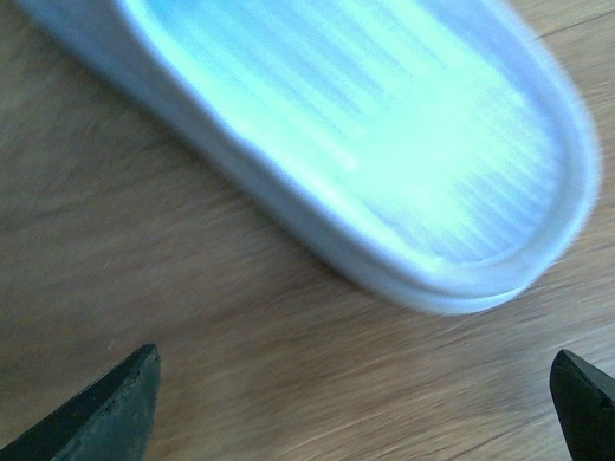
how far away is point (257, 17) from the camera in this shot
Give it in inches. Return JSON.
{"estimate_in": 6.0}
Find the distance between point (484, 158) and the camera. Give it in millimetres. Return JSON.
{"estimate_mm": 147}
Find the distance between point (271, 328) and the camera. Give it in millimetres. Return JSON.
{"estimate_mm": 137}
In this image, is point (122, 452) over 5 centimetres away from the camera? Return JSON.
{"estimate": true}
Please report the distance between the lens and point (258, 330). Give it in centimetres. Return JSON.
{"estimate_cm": 13.6}
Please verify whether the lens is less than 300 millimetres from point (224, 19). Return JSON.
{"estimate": true}
